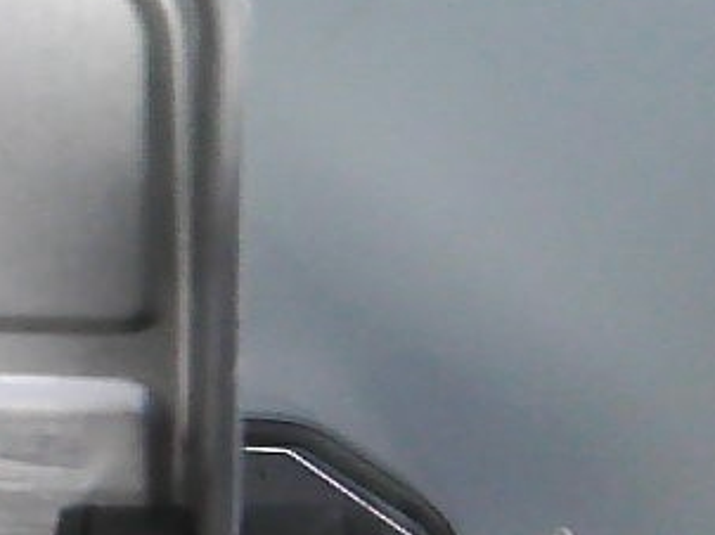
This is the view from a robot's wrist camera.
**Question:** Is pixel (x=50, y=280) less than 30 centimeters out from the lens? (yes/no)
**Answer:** Yes.

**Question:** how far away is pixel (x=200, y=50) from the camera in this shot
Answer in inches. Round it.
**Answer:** Estimated at 4 inches.

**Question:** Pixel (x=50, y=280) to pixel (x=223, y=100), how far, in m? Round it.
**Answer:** It's about 0.03 meters.

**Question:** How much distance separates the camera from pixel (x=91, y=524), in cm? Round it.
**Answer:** It's roughly 11 centimeters from the lens.

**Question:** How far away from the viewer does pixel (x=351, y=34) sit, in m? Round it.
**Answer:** Looks like 0.97 meters.

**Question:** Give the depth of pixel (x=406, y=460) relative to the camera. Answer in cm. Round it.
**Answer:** Its depth is about 101 centimeters.

